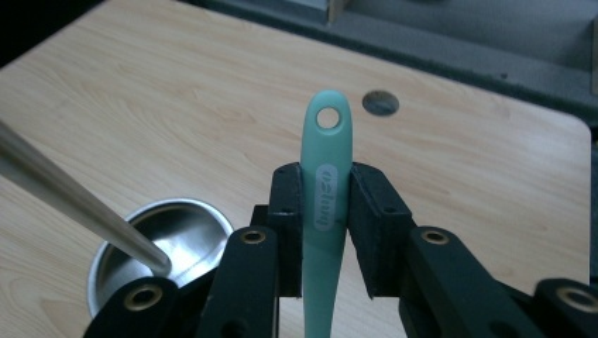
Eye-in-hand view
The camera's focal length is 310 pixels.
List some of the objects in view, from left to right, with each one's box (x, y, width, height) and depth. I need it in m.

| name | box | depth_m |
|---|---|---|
| metal rod | [0, 120, 171, 156] | 0.141 |
| metal bowl | [87, 199, 146, 118] | 0.320 |

